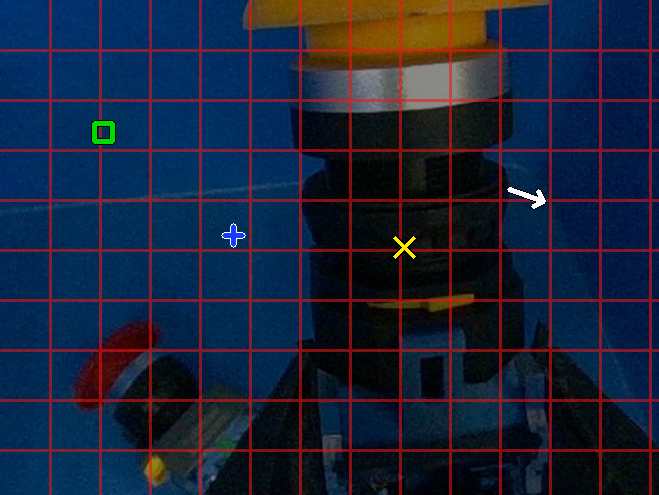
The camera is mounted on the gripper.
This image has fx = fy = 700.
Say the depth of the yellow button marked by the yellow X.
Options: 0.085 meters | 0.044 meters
0.085 meters
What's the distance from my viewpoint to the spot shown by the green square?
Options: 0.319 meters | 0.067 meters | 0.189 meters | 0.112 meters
0.319 meters
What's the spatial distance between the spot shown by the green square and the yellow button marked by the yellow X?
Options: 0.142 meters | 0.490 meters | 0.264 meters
0.264 meters
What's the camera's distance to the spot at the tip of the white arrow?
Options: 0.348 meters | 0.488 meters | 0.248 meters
0.348 meters
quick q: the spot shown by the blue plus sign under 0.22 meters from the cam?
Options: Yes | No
No
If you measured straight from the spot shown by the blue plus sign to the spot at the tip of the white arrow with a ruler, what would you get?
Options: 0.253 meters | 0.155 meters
0.155 meters
